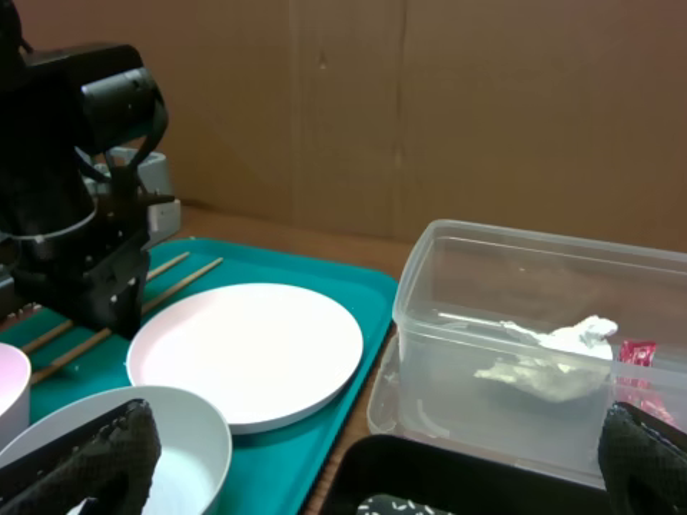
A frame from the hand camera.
[request] Is the camera closer to point 249,206 than to point 69,442? Return a boolean.
[reply] False
[request] Of the two, point 505,441 and point 205,40, which is closest to the camera? Reply in plain English.
[reply] Depth-wise, of point 505,441 and point 205,40, the nearer is point 505,441.
[request] Need to know if point 219,422 is further from the camera than point 448,52. Return a boolean.
[reply] False
